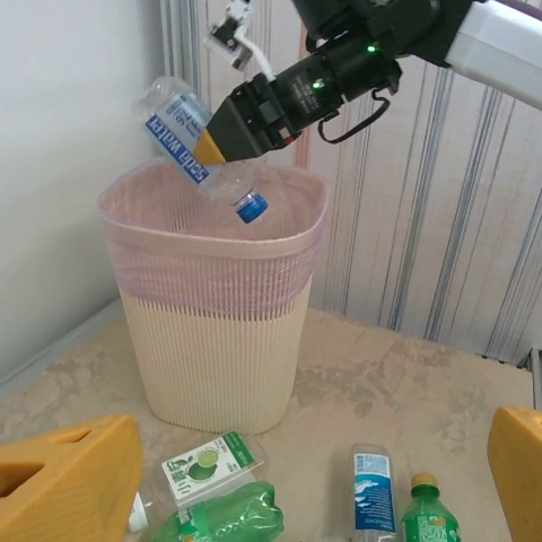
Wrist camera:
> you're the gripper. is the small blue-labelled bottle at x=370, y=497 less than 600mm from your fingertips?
yes
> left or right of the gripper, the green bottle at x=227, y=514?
left
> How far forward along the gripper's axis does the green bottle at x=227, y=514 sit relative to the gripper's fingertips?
~214mm
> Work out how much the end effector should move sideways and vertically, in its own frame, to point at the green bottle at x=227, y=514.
left 82mm and down 340mm
